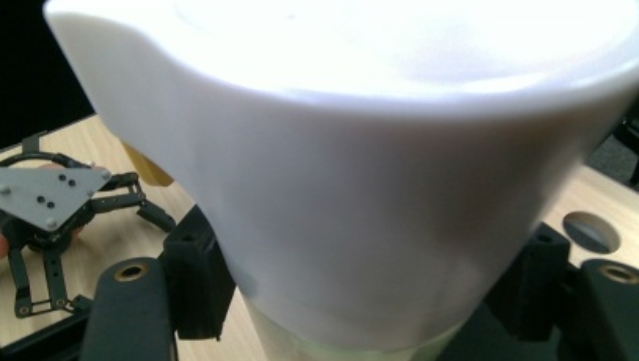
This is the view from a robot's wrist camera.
| the point at (40, 218) distance from lens | 24.0 cm |
| nearer to lens (the point at (468, 330) / the point at (611, 201)) | the point at (468, 330) |
| estimated depth of the point at (572, 209) | 35.3 cm |
| the point at (151, 215) depth (from camera) | 33.8 cm |
| nearer to lens (the point at (197, 353) / the point at (614, 184)) | the point at (197, 353) |
| d(the point at (614, 184), the point at (40, 218)) | 54.0 cm |
| measured distance the point at (468, 330) to the point at (197, 353) | 21.8 cm |
| the point at (572, 209) ↔ the point at (151, 215) distance | 43.0 cm |
